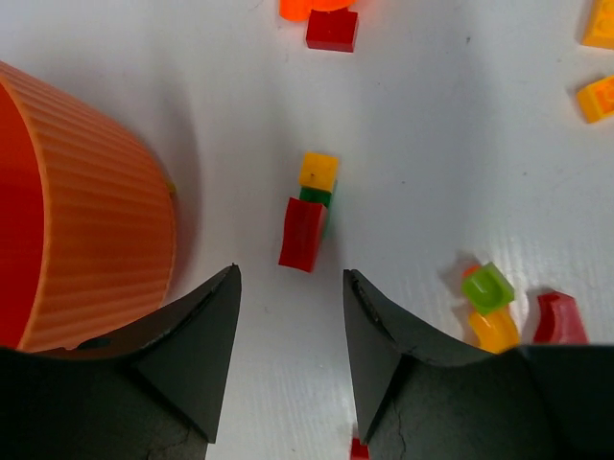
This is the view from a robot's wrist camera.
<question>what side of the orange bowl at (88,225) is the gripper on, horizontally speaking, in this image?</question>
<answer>right</answer>
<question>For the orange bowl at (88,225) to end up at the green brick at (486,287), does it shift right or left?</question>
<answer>right</answer>
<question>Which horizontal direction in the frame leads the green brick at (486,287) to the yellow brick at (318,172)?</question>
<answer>left</answer>
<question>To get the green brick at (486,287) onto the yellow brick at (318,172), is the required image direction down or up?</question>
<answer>up</answer>
